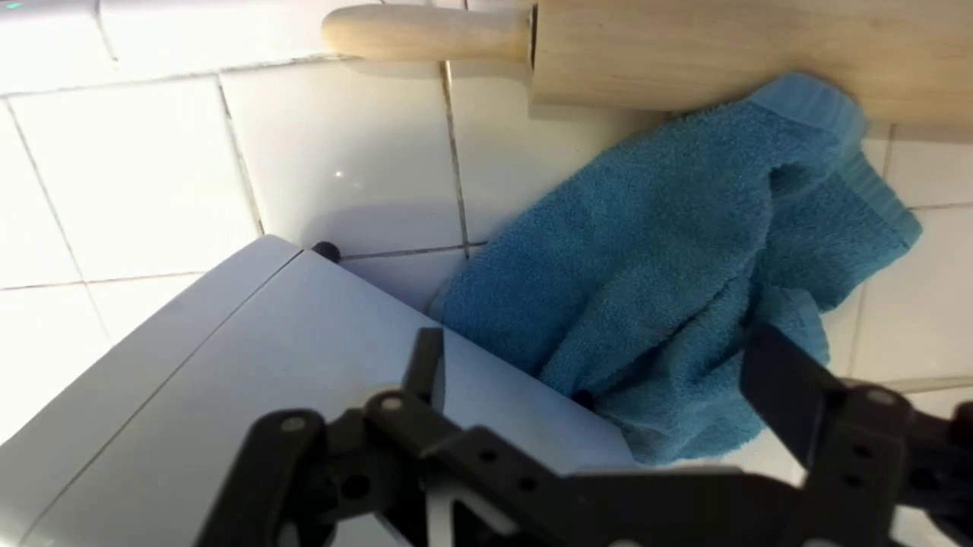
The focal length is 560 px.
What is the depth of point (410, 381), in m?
0.127
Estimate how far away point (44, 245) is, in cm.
31.7
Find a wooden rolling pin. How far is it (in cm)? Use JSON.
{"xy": [677, 55], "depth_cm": 22.2}
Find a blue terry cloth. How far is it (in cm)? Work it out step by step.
Pixel: (721, 226)
Edge pixels: (566, 395), (852, 101)
Span in the image = √((852 - 566)² + (395 - 101)²) = 410 px
Physical span ≈ 20.0 cm
Depth = focal length · physical span / span in the image = 560 · 20.0 / 410 = 27.3 cm
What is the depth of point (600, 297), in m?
0.301
